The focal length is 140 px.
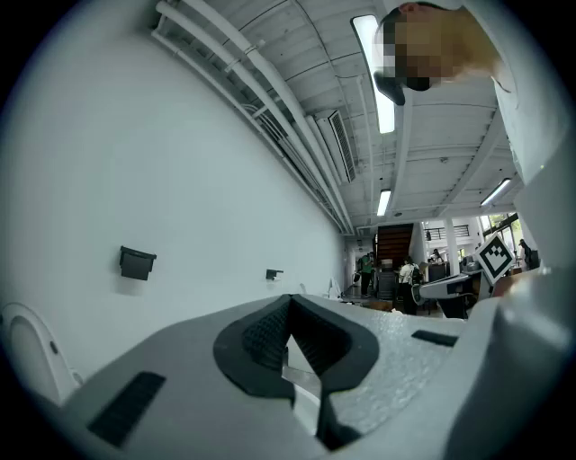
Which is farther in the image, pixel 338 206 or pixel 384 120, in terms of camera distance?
pixel 338 206

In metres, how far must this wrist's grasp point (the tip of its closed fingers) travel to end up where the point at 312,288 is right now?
2.488

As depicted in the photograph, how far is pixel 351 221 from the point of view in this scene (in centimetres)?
441.5

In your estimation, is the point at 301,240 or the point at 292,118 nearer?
the point at 292,118

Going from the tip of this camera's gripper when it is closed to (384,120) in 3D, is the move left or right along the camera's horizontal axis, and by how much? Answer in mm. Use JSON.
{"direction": "right", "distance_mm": 1026}

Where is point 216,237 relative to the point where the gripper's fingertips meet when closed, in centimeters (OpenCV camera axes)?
(-52.7, 1.0, 80.5)

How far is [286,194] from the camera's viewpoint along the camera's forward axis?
1846 millimetres

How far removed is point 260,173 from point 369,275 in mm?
5046

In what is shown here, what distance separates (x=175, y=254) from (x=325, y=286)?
9.982 feet

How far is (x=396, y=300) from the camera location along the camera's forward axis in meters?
3.128

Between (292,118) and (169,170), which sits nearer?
(169,170)

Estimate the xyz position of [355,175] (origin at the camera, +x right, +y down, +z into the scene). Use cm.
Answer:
(122.4, -96.7, 222.5)

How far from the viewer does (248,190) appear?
1.234 m

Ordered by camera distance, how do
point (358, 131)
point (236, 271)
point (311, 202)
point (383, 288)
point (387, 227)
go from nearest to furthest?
point (236, 271) → point (358, 131) → point (311, 202) → point (383, 288) → point (387, 227)

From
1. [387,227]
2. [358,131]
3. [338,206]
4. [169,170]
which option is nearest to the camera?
[169,170]

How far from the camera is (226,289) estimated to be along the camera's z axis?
93.0cm

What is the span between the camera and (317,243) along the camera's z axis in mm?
2700

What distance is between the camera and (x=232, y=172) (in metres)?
1.080

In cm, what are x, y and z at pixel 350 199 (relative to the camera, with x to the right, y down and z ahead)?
(161.2, -77.6, 330.3)

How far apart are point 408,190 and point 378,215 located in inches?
40.15

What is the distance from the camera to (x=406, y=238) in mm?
4283

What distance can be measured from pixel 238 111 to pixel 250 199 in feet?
3.223

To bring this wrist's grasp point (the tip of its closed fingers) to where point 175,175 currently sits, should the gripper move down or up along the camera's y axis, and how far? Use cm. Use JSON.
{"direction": "up", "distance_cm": 38.8}

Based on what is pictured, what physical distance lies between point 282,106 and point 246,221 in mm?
1447

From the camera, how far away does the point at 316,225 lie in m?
2.775

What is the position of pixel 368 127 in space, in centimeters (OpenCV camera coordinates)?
(97.2, -123.7, 127.7)

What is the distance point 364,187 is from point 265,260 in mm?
2712
